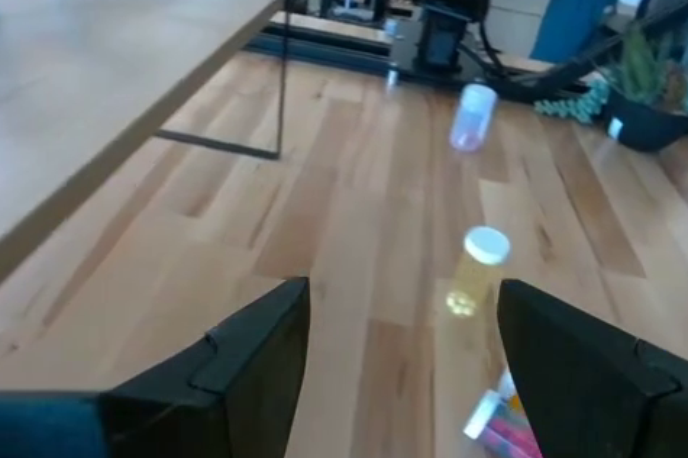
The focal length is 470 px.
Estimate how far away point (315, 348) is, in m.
0.28
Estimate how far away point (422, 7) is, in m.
0.58
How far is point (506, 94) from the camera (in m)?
0.61
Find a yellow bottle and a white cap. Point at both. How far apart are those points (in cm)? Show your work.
Yellow bottle: at (478, 273), depth ≈ 29.3 cm
White cap: at (485, 239), depth ≈ 29.0 cm
Gap across the image ≈ 2.1 cm
Depth gap = 29.3 − 29.0 = 0.3 cm
Straight-line distance = √(gap across the image² + depth gap²) = √(2.1² + 0.3²) = 2.1 cm
